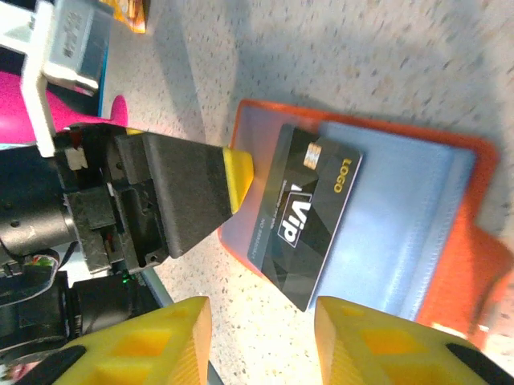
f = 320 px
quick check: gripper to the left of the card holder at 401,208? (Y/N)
Y
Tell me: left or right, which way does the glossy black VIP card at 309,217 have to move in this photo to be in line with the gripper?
left
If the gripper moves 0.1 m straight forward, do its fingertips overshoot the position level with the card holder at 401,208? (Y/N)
Y
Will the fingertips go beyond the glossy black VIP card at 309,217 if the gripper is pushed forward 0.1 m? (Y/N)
Y
